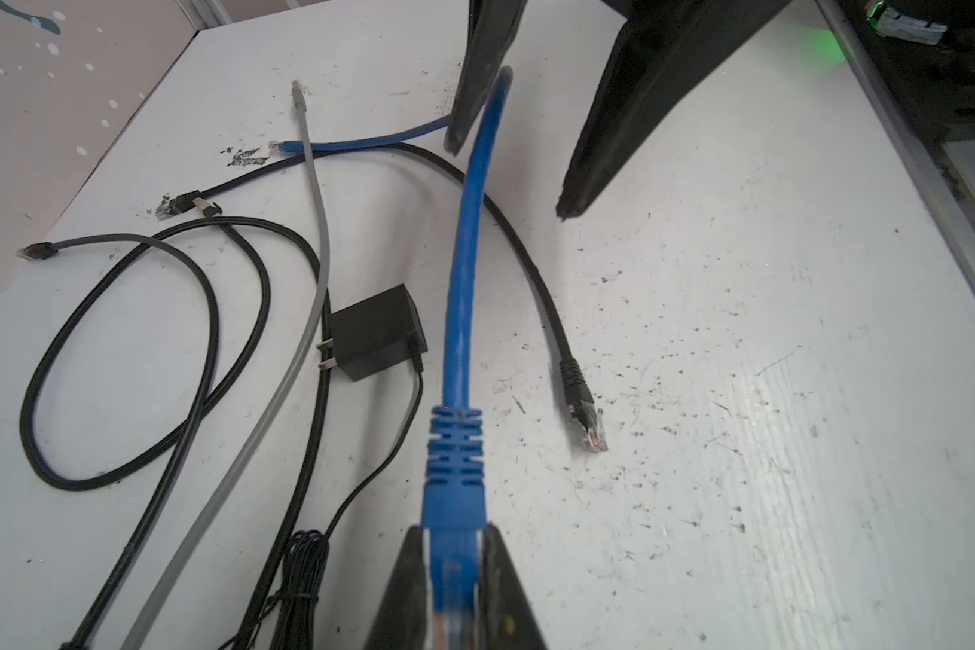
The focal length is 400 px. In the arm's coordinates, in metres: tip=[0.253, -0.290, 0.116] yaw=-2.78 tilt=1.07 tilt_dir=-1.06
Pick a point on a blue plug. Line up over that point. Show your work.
Blue plug: pixel (453, 478)
Going straight down, the gripper lands at: (446, 545)
Gap right in the image ≈ 0.007 m
Gap up in the image ≈ 0.009 m
Image right, in the arm's axes = (cos(yaw), sin(yaw)) = (cos(-2.78), sin(-2.78)) = (-0.935, -0.354)
Image up, in the arm's axes = (-sin(yaw), cos(yaw)) = (0.354, -0.935)
Move = gap right * image right + gap up * image up = 0.007 * (-0.935, -0.354) + 0.009 * (0.354, -0.935) = (-0.003, -0.011) m
New position = tip + move = (0.253, -0.290) + (-0.003, -0.011) = (0.250, -0.301) m
Distance to move = sqrt((-0.003)^2 + (-0.011)^2) = 0.011 m
Already lined up (within 0.02 m)? 0.011 < 0.02, so yes
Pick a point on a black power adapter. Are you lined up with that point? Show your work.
Black power adapter: pixel (375, 335)
Going straight down, the gripper lands at: (446, 545)
Gap right in the image ≈ -0.061 m
Gap up in the image ≈ 0.107 m
Image right, in the arm's axes = (cos(yaw), sin(yaw)) = (cos(-2.78), sin(-2.78)) = (-0.935, -0.354)
Image up, in the arm's axes = (-sin(yaw), cos(yaw)) = (0.354, -0.935)
Move = gap right * image right + gap up * image up = -0.061 * (-0.935, -0.354) + 0.107 * (0.354, -0.935) = (0.095, -0.078) m
New position = tip + move = (0.253, -0.290) + (0.095, -0.078) = (0.348, -0.368) m
Distance to move = sqrt(0.095^2 + (-0.078)^2) = 0.123 m
Lined up (within 0.02 m)? 0.123 >= 0.02, so no
